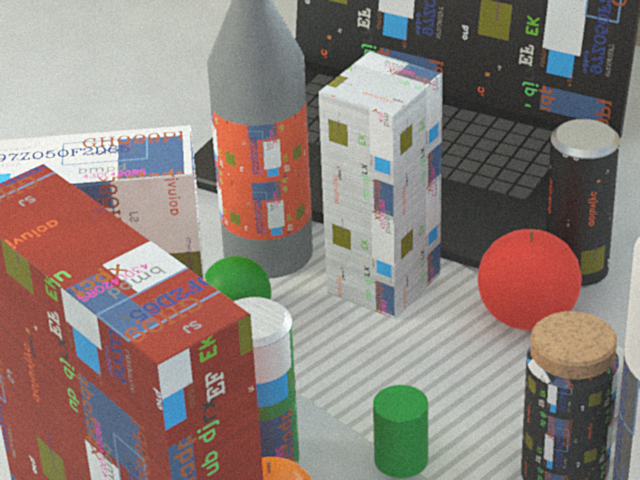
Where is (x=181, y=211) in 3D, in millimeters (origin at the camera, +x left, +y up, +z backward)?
(97, 20, -1165)

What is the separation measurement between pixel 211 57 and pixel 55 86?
0.396 meters

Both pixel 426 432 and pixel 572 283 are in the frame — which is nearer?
pixel 426 432

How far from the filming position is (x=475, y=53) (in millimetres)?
1551

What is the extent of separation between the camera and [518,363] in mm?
1282

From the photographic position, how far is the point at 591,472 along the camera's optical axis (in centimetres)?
113.9

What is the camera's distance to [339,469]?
1195mm

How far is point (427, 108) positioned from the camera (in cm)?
126.1

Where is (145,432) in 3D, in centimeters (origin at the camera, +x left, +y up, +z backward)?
(9.6, -10.6, -91.3)

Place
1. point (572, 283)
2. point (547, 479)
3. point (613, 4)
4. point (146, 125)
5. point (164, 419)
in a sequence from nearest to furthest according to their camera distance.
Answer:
1. point (164, 419)
2. point (547, 479)
3. point (572, 283)
4. point (613, 4)
5. point (146, 125)

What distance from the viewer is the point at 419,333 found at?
4.316ft

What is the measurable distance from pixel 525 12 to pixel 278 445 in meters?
0.539

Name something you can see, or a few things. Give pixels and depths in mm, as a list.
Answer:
- can (583, 193): 1295 mm
- jar (569, 398): 1096 mm

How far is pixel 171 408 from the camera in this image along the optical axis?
2.908 ft

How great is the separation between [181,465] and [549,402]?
29.8cm

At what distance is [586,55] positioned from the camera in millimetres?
1498

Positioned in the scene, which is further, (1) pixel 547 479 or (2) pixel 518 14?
(2) pixel 518 14

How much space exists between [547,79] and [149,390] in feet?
2.433
